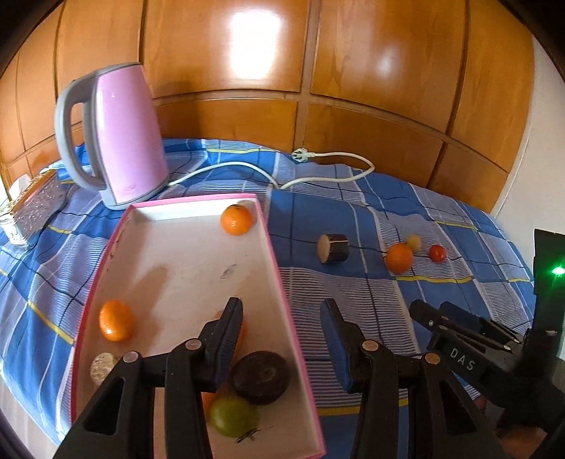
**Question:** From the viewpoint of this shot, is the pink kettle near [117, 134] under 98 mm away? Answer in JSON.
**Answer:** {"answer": false}

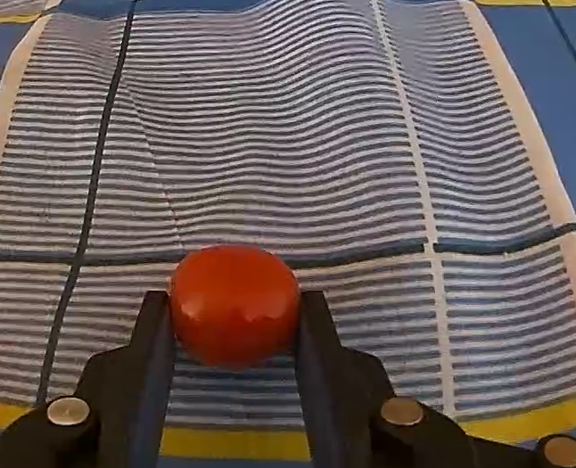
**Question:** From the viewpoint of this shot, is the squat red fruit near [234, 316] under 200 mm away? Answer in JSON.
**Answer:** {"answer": true}

